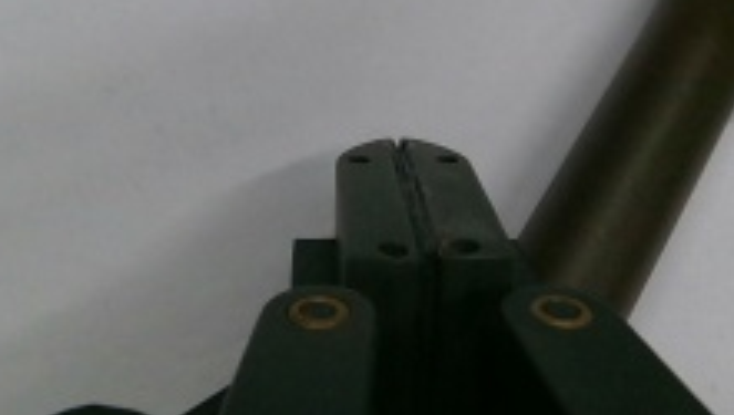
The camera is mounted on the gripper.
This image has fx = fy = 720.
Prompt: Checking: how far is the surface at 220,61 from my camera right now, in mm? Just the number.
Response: 118

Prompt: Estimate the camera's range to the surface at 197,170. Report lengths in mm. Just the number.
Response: 113

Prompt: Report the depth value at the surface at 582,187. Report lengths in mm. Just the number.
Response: 113

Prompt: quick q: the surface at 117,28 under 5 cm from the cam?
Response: Nope

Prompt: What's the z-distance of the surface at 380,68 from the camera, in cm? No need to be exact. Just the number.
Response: 12

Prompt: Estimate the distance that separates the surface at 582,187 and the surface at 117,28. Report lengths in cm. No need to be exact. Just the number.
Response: 8

